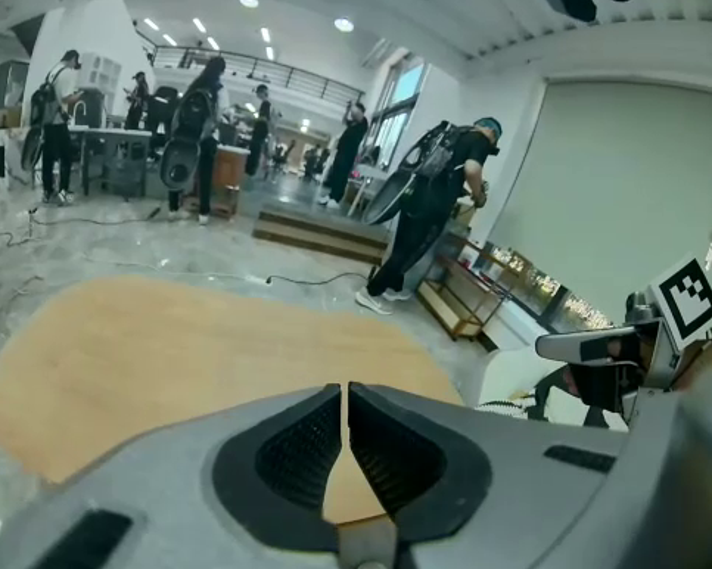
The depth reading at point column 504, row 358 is 3.6 feet.
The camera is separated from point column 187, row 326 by 1.3 feet.
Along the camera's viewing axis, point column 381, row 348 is 1.9 feet out.
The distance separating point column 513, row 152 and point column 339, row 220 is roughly 6.7 feet.
